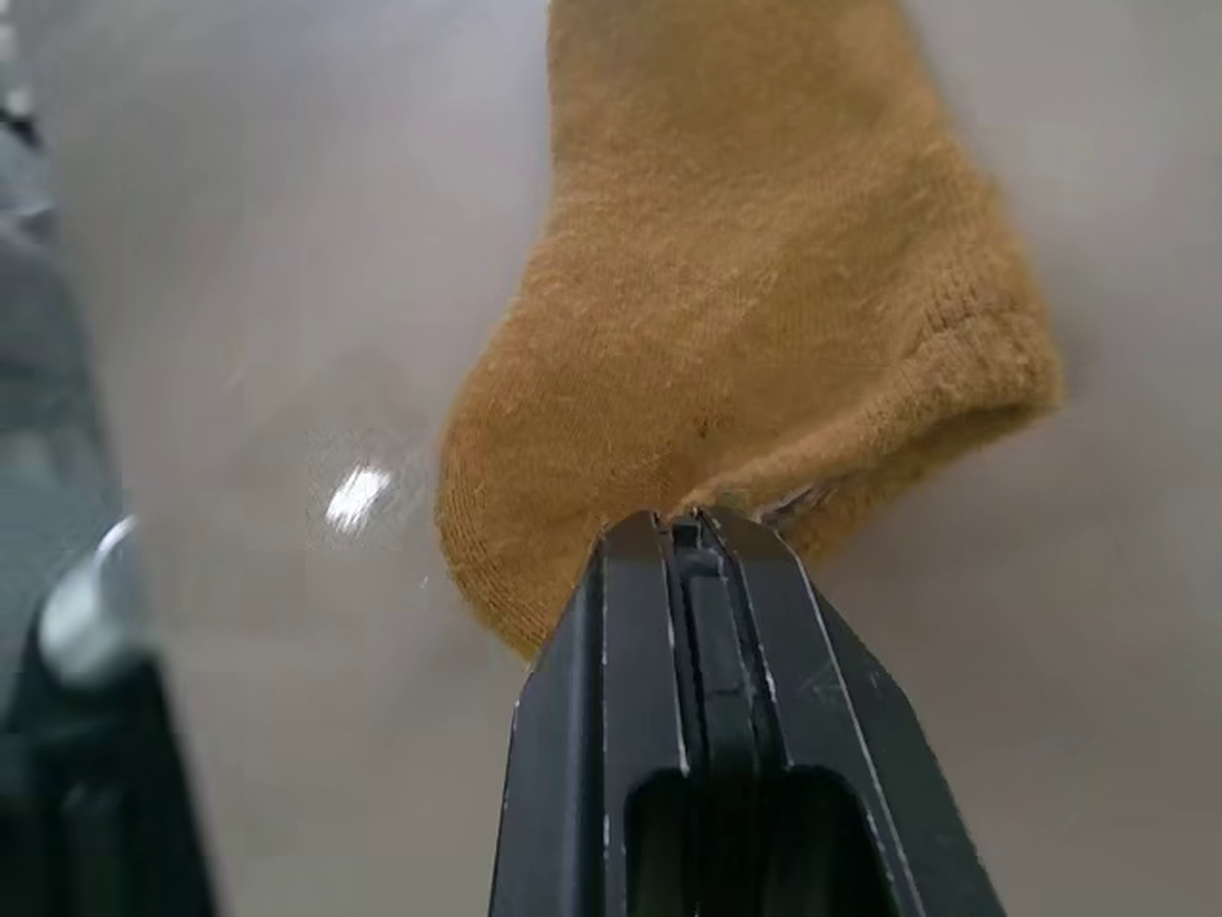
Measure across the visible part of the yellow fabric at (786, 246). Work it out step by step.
Real size: about 7.8 cm
Edges: (491, 342), (983, 182)
Size in pixels = sqrt((983 - 491)^2 + (342 - 182)^2) = 517 px
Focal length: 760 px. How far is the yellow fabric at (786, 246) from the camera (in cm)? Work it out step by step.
Depth = focal length * real size / size in pixels = 760 * 7.8 / 517 = 11.5 cm
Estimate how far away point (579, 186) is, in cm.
13.7
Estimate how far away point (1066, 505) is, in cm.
9.6
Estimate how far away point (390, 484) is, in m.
0.147
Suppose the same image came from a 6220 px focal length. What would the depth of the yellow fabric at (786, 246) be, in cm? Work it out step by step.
Depth = focal length * real size / size in pixels = 6220 * 7.8 / 517 = 93.8 cm
